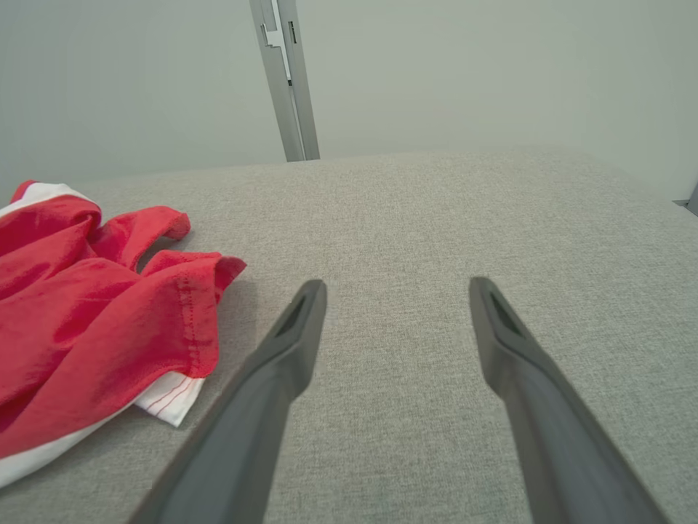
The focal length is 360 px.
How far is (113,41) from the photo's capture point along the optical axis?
2.178 ft

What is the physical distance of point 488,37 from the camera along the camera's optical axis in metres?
0.65

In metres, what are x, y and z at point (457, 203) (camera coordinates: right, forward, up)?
(0.102, 0.330, 0.055)

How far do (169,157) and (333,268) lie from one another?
678 millimetres

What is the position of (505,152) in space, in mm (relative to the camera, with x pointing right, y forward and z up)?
(201, 444, 141)

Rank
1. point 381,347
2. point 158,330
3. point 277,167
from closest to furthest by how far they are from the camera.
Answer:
point 158,330 < point 381,347 < point 277,167

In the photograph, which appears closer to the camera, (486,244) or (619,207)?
(486,244)

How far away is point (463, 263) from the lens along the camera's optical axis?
261 mm

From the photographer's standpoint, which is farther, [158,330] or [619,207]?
[619,207]

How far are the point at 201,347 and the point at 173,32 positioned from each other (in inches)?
27.00

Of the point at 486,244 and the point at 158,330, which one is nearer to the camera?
the point at 158,330

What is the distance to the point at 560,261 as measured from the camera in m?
0.25

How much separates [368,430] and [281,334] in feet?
0.37

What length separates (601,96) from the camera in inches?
27.72

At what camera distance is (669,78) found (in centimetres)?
67.3

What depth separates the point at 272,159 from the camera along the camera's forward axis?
0.79 metres

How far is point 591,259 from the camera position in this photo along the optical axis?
0.25m

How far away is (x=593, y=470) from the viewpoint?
0.05 m

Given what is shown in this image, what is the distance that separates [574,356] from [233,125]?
74.4 centimetres

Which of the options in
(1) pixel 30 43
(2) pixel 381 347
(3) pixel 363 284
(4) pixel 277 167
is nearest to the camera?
(2) pixel 381 347

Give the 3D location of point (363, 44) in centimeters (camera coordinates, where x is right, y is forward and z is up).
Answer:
(2.8, 67.0, 40.9)

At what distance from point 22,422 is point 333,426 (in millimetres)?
142

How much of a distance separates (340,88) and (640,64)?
0.62 metres
